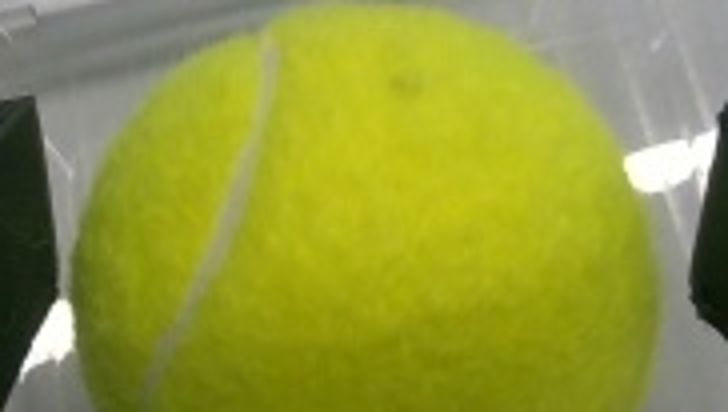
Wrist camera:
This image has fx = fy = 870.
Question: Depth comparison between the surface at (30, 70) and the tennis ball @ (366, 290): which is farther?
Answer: The surface at (30, 70).

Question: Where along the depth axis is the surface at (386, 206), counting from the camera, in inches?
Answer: 3.0in.

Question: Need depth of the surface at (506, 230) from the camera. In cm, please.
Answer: 7.6cm.

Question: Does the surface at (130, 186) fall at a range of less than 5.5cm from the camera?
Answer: Nope.

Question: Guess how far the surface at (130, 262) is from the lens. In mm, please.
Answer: 81mm.

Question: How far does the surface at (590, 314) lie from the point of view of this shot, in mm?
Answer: 80mm.

